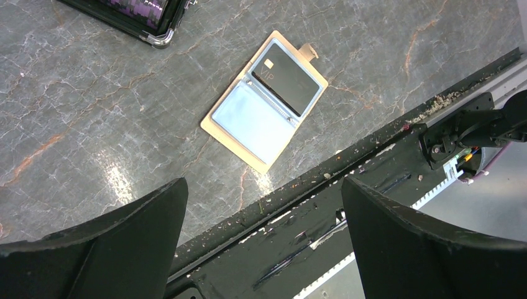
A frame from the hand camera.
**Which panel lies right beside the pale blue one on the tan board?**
The dark grey panel

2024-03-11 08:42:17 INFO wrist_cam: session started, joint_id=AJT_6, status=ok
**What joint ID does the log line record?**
The log line records the joint ID AJT_6.

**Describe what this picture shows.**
A gripper's two black fingers reach over a dark, marble-patterned tabletop holding a tan board with a pale and a dark rectangle, with a black rail along the table's edge.

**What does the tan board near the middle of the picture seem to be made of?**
Wood

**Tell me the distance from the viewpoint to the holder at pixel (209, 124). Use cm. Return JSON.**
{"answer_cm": 31.8}

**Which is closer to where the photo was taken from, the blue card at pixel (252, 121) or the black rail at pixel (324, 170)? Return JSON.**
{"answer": "blue card"}

